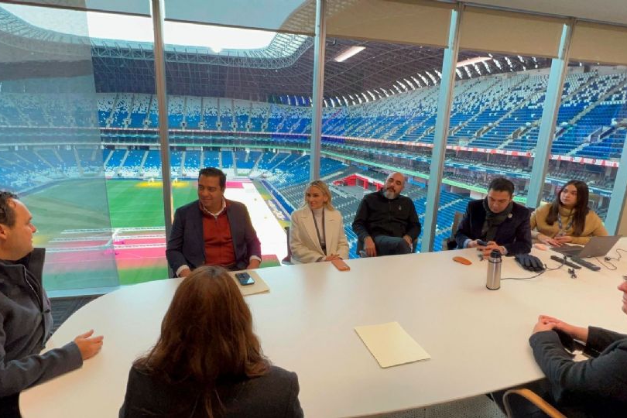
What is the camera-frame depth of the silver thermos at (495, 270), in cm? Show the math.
Edge pixels: (495, 249), (492, 290)
Actual size across the view ~ 23.5 cm
Apparent size = sqrt((495 - 492)**2 + (290 - 249)**2) = 41 px
Focal length ~ 320 px
Depth = focal length * actual size / apparent size = 320 * 23.5 / 41 = 183.4 cm
